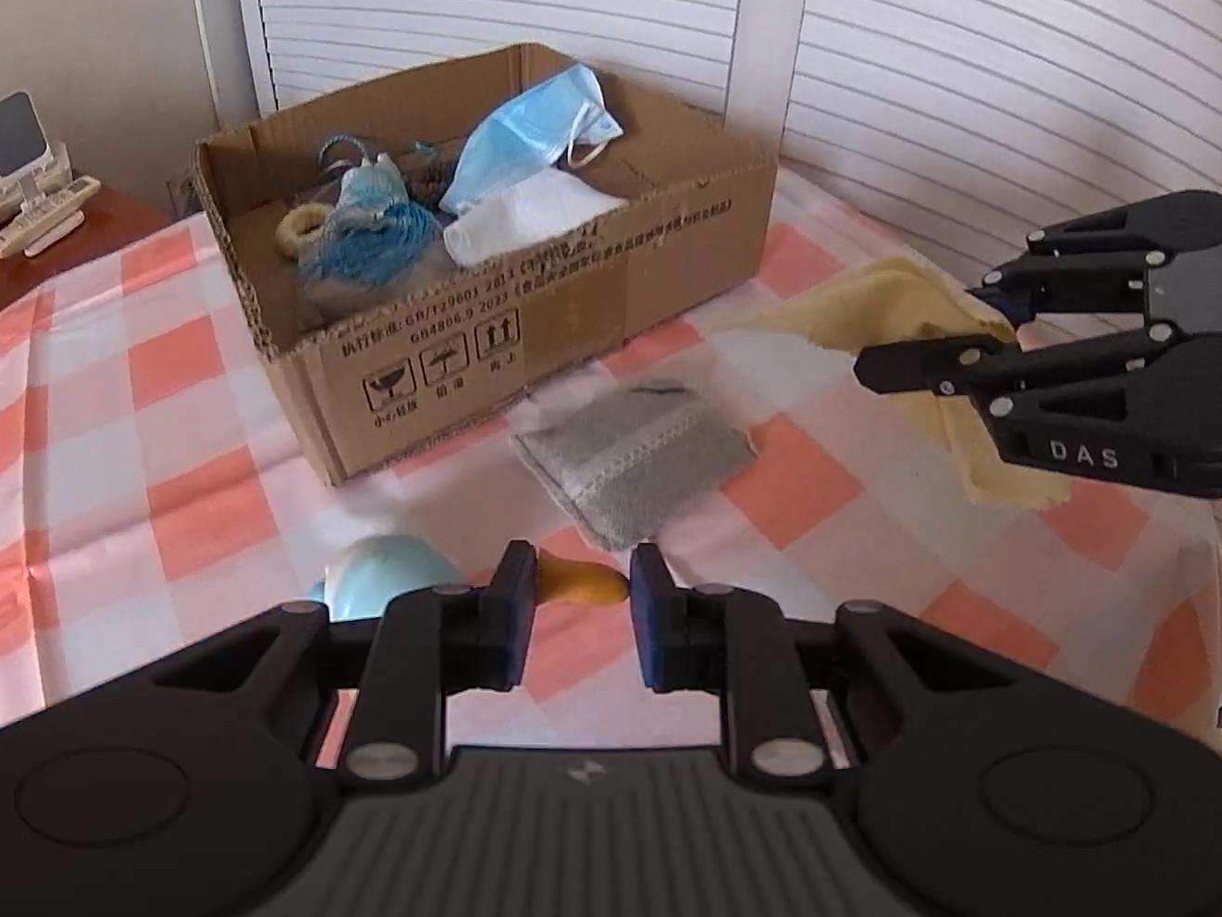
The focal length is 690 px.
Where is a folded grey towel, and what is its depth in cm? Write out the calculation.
Pixel: (635, 458)
Opposite edges: (596, 396), (683, 513)
Size in pixels = √((683 - 596)² + (513 - 396)²) = 146 px
Physical size ≈ 6.2 cm
Depth = focal length · physical size / size in pixels = 690 · 6.2 / 146 = 29.3 cm
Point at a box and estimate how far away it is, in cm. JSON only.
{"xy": [501, 328], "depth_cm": 27.8}
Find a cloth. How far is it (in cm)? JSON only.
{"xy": [899, 319], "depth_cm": 21.7}
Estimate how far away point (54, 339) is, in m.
0.339
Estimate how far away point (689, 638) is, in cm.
9.9
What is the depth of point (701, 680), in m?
0.100
